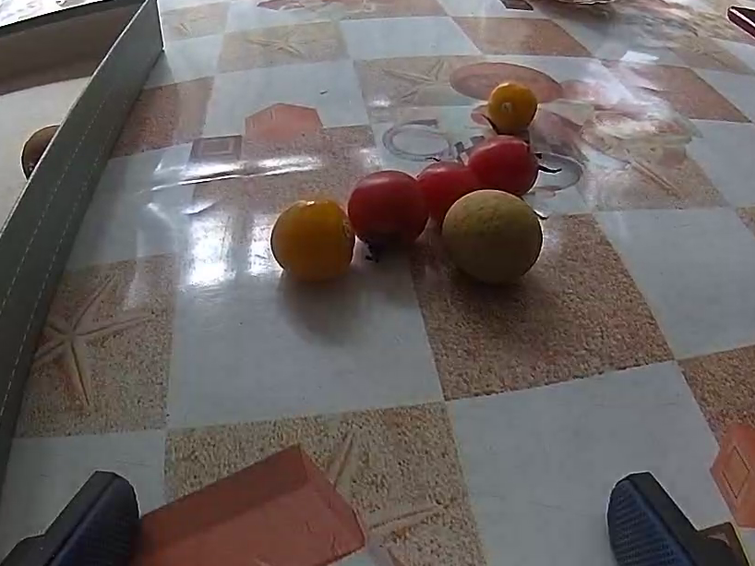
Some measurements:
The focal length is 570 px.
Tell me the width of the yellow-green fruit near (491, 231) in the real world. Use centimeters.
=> It's about 2.7 centimeters across.
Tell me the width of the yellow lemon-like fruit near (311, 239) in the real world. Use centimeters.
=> It's about 2.2 centimeters across.
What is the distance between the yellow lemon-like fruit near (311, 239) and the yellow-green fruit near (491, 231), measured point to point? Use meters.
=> Approximately 0.047 meters.
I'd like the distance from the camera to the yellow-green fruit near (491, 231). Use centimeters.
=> Around 14.4 centimeters.
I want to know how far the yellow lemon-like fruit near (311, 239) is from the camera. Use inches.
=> It's 5.8 inches away.
